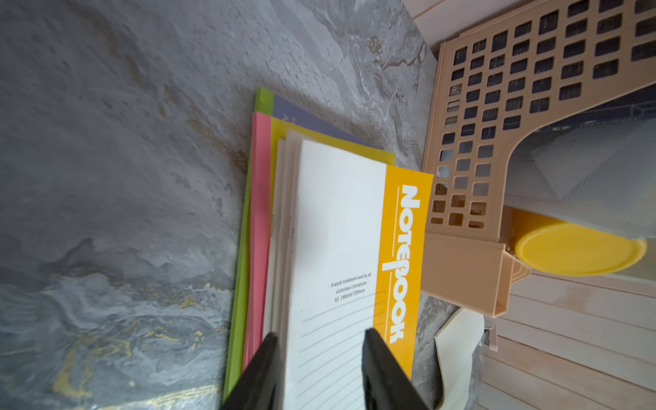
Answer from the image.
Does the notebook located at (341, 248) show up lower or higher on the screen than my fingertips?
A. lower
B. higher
B
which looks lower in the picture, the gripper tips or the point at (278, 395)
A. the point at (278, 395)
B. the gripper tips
A
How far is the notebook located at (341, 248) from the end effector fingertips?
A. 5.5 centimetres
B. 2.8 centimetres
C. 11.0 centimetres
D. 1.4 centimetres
A
